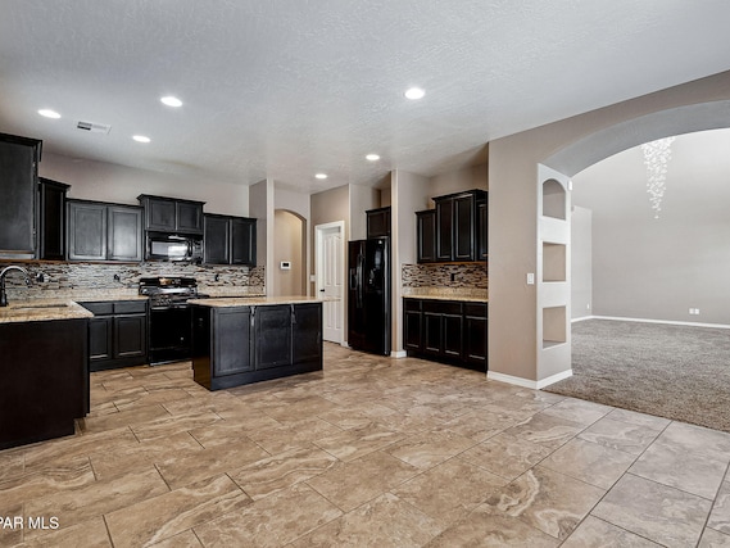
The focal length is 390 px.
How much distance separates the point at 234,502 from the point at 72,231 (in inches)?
189

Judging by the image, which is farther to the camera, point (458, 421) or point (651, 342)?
point (651, 342)

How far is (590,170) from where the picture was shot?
1040 cm

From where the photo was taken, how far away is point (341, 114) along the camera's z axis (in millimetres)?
4008

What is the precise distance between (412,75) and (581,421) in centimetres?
323

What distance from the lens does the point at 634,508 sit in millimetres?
2021

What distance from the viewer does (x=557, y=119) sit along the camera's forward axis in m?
3.96

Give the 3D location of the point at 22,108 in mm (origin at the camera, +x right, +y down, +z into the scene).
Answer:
(-3297, -1598, 3903)

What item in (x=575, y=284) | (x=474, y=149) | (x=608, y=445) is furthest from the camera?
(x=575, y=284)

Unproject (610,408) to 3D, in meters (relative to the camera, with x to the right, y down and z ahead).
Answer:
(2.30, 1.26, 3.58)

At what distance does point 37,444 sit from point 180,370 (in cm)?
230

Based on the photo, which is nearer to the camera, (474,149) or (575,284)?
(474,149)

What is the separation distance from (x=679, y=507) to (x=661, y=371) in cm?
359

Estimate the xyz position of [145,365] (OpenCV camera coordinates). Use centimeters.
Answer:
(-299, 125, 547)

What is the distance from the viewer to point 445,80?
10.6 feet

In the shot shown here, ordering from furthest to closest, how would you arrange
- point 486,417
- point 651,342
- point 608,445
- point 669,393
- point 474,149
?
point 651,342, point 474,149, point 669,393, point 486,417, point 608,445

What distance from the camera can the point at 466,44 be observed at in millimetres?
2702

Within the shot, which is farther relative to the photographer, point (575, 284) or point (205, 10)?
point (575, 284)

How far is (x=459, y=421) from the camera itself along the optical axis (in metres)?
3.27

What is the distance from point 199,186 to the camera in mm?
6709

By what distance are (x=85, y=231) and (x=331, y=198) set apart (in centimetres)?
378

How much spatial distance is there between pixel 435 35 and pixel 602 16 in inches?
40.5

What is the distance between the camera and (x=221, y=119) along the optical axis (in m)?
4.18
